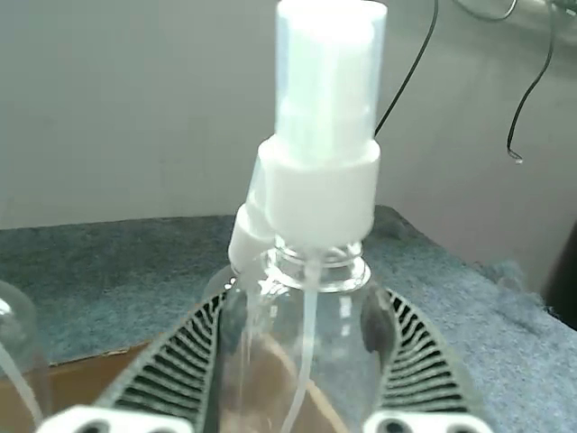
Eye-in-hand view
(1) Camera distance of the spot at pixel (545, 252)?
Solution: 85.2 cm
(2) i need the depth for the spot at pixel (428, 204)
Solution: 58.0 cm
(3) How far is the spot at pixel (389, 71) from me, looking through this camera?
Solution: 44.2 cm
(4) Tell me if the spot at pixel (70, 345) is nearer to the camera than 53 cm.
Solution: yes
